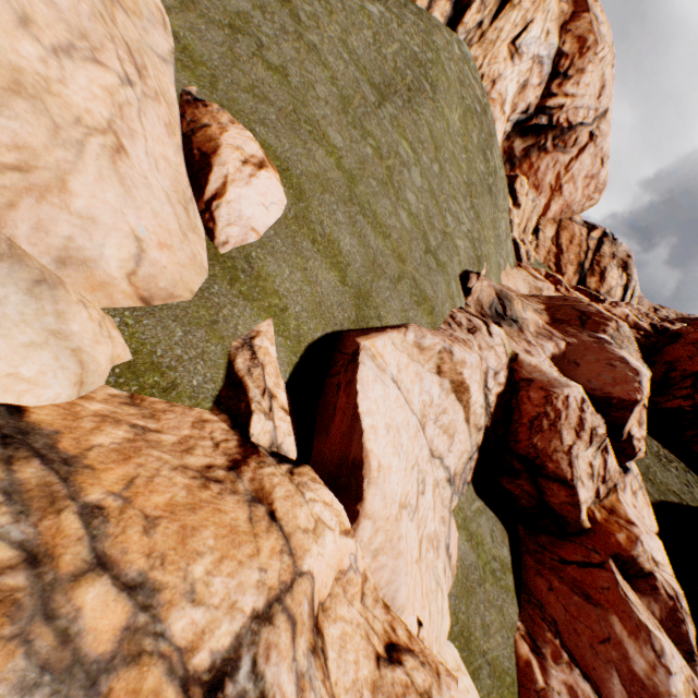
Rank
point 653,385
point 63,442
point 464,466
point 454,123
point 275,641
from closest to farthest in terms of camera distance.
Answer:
point 275,641 < point 63,442 < point 464,466 < point 454,123 < point 653,385

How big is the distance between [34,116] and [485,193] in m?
24.9

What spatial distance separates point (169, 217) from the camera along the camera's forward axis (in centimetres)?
611

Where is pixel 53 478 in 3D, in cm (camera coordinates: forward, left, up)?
(292, 247, -108)

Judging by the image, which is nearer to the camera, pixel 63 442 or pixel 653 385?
pixel 63 442

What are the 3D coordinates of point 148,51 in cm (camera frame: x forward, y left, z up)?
(749, 430, 638)

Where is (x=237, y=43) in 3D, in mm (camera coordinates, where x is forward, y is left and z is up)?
(10391, 3328, 9108)

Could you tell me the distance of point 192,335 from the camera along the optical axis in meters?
5.97

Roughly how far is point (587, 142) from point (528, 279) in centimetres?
3447

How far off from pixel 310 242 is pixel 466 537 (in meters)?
10.7

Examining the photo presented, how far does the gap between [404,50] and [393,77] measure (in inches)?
130

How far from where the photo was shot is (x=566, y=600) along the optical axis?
38.9ft

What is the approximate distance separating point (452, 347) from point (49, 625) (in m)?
10.3

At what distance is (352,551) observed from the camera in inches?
204

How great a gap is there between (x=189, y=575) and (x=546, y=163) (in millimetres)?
61007

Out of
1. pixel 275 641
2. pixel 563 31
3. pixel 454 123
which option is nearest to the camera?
pixel 275 641

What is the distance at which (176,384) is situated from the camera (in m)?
5.47

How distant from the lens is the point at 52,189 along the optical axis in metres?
4.71

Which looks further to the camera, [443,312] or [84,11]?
[443,312]

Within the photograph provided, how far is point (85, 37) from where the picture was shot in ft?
17.9

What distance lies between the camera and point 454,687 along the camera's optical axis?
14.8 ft

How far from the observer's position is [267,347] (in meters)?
6.76
